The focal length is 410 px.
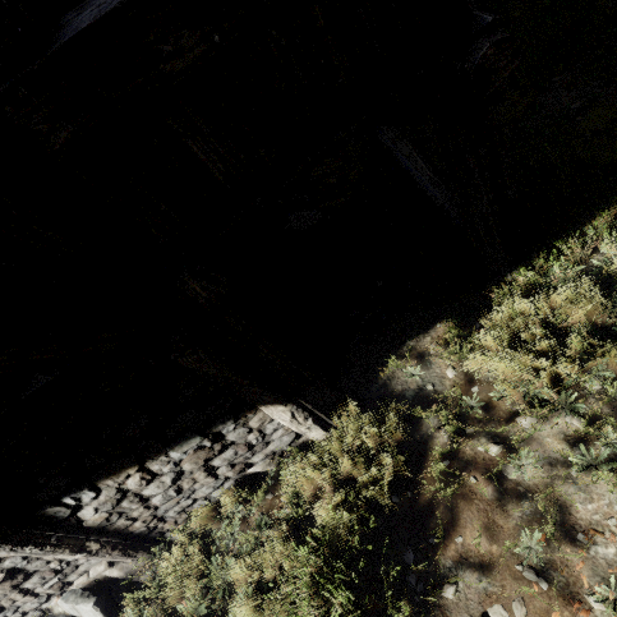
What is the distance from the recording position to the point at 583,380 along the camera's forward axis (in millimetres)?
3074

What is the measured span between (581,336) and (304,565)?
2.84 meters

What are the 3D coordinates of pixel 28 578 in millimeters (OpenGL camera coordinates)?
(-2768, -2668, -3882)

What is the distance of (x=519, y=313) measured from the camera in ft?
11.4

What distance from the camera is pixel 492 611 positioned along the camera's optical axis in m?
2.56

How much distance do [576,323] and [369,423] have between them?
1.84 m

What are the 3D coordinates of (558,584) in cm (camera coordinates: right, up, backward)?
(150, -167, -248)

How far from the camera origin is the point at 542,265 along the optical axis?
11.9ft

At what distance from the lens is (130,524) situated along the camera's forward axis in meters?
3.87

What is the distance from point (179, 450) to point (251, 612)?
1.41 metres

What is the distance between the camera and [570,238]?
142 inches

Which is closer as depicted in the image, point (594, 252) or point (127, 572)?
point (594, 252)

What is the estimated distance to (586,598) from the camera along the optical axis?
7.79 feet

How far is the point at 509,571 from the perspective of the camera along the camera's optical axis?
8.67 feet

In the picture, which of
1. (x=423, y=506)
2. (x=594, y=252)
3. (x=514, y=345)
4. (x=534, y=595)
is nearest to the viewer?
(x=534, y=595)

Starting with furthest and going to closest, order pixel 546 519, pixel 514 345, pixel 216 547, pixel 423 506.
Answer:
pixel 216 547 > pixel 514 345 > pixel 423 506 > pixel 546 519

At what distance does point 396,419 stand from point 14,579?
13.1 feet

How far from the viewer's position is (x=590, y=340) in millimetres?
3049

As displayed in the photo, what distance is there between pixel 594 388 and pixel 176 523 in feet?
13.1

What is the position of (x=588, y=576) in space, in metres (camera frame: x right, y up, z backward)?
(1.64, -1.59, -2.43)

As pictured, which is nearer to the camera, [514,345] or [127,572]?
[514,345]

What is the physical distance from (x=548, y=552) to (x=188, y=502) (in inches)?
121

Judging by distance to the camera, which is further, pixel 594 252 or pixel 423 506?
pixel 594 252
